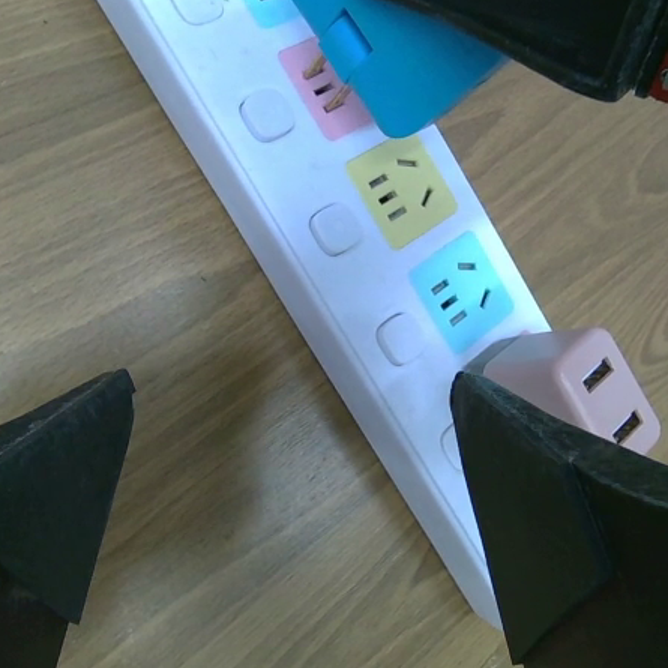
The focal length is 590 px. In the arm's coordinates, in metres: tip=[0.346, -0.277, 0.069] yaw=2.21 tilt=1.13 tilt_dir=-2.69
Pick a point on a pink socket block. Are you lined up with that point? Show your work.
Pink socket block: pixel (315, 92)
Where the gripper would land if it went straight down: (236, 398)
Offset right in the picture ≈ 0.014 m
Offset up in the picture ≈ 0.098 m
Picture right, in the arm's axes = (cos(yaw), sin(yaw)) = (cos(2.21), sin(2.21)) = (-0.597, 0.803)
Picture up, in the arm's axes = (-sin(yaw), cos(yaw)) = (-0.803, -0.597)
Move = offset right × picture right + offset up × picture up = 0.014 × (-0.597, 0.803) + 0.098 × (-0.803, -0.597) = (-0.087, -0.047) m
Goal = tip + move = (0.346, -0.277) + (-0.087, -0.047) = (0.259, -0.324) m
Length of the move = √((-0.087)² + (-0.047)²) = 0.099 m
Lined up (within 0.02 m)? 0.099 ≥ 0.02, so no
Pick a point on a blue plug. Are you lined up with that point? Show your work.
Blue plug: pixel (409, 63)
Where the gripper would land if it went straight down: (236, 398)
Offset right in the picture ≈ 0.025 m
Offset up in the picture ≈ 0.084 m
Picture right, in the arm's axes = (cos(yaw), sin(yaw)) = (cos(2.21), sin(2.21)) = (-0.597, 0.803)
Picture up, in the arm's axes = (-sin(yaw), cos(yaw)) = (-0.803, -0.597)
Move = offset right × picture right + offset up × picture up = 0.025 × (-0.597, 0.803) + 0.084 × (-0.803, -0.597) = (-0.082, -0.030) m
Goal = tip + move = (0.346, -0.277) + (-0.082, -0.030) = (0.264, -0.307) m
Length of the move = √((-0.082)² + (-0.030)²) = 0.087 m
Lined up (within 0.02 m)? 0.087 ≥ 0.02, so no
